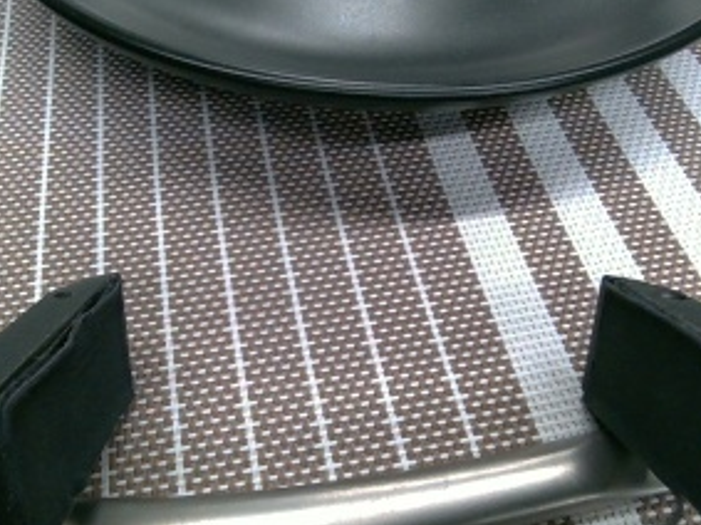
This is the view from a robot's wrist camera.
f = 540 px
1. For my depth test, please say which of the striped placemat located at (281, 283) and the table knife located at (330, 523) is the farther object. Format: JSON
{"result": "striped placemat"}
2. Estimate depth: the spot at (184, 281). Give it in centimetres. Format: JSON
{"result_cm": 10.8}
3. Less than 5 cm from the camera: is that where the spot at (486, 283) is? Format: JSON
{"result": false}
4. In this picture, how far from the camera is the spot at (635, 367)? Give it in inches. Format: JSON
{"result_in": 3.1}
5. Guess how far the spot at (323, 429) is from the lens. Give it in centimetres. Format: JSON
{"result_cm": 9.5}
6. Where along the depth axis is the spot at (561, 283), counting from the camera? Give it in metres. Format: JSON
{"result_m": 0.113}
